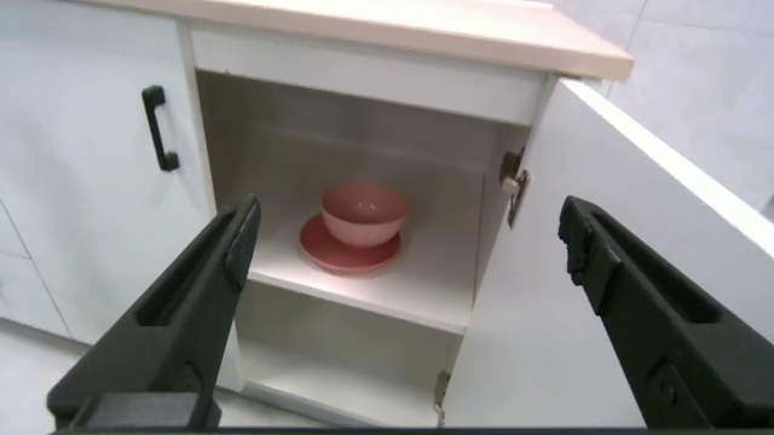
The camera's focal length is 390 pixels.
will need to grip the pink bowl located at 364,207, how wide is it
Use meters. 0.128
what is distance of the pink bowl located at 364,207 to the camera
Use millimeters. 681
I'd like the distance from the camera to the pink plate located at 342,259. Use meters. 0.581
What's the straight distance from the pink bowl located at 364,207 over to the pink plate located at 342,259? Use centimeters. 13.1
